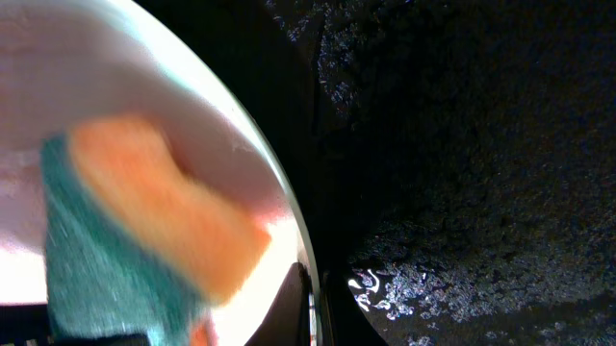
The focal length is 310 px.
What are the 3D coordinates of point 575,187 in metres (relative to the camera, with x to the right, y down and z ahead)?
(0.066, 0.004, 0.075)

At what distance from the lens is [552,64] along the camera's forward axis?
68mm

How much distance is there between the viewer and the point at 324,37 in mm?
77

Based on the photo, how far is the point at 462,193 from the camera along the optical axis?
82 millimetres

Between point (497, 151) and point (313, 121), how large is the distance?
47mm

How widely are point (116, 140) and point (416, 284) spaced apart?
10.2 cm

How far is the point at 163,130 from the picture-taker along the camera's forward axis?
96 mm

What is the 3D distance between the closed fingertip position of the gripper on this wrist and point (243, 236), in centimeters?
2.4

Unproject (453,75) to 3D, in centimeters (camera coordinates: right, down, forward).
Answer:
(3.5, -2.3, 7.3)

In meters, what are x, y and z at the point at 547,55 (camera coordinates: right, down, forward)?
(0.053, -0.026, 0.068)

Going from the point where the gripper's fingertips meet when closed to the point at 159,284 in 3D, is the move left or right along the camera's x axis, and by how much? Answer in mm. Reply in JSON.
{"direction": "left", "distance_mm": 45}

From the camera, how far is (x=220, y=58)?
85mm

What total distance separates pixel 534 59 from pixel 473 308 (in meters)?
0.07

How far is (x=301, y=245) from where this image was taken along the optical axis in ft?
0.31

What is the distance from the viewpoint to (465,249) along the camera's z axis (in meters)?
0.09

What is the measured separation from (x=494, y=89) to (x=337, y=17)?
41 mm

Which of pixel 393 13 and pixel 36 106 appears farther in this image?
pixel 36 106

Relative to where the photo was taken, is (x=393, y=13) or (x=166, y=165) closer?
(x=393, y=13)

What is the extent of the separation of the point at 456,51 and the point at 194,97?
0.07 m

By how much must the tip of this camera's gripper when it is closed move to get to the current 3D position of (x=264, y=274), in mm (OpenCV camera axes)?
(-13, -1, 7)

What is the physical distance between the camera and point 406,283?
0.09 meters

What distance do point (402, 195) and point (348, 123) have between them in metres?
0.03

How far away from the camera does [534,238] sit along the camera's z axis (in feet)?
0.27
